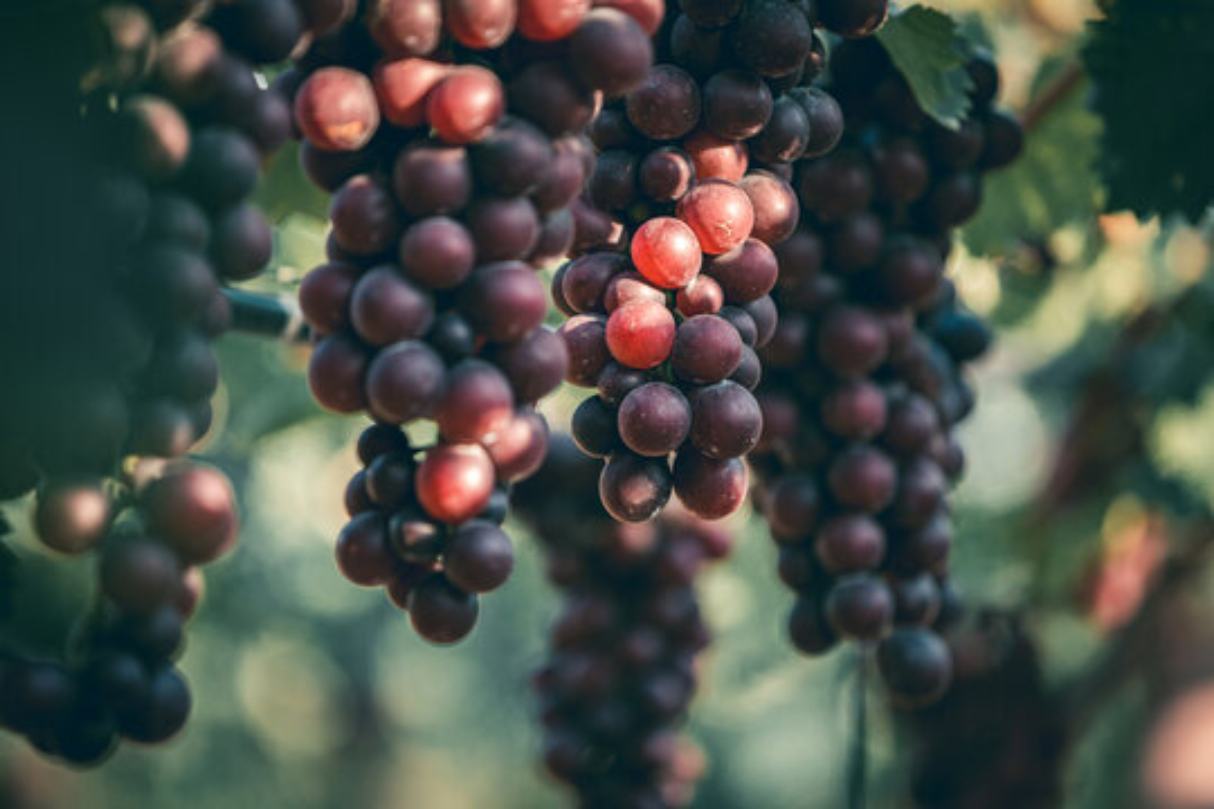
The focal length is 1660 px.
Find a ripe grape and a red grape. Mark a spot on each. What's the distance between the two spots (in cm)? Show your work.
Ripe grape: pixel (338, 108), depth ~ 35.3 cm
Red grape: pixel (455, 482), depth ~ 35.2 cm
Gap in the image plane ~ 8.3 cm
Depth gap = 35.3 - 35.2 = 0.1 cm
Straight-line distance = sqrt(gap in the image plane**2 + depth gap**2) = sqrt(8.3**2 + 0.1**2) = 8.3 cm
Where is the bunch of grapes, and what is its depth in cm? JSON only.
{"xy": [875, 369], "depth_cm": 48.6}
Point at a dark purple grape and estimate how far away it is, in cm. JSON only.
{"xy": [610, 52], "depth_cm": 34.9}
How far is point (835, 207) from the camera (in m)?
0.45
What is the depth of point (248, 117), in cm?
34.5
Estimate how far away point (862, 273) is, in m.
0.47
